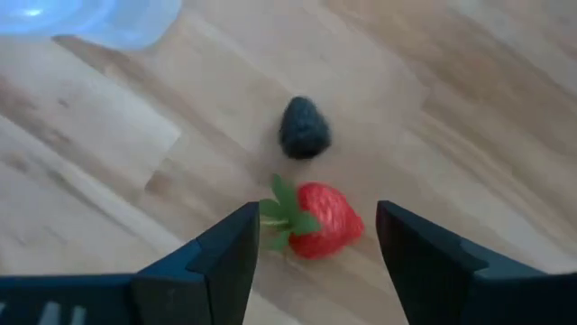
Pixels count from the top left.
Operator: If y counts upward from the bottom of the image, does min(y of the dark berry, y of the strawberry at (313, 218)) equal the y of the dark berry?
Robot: No
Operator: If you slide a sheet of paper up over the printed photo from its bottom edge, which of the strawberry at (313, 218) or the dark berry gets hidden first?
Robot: The strawberry
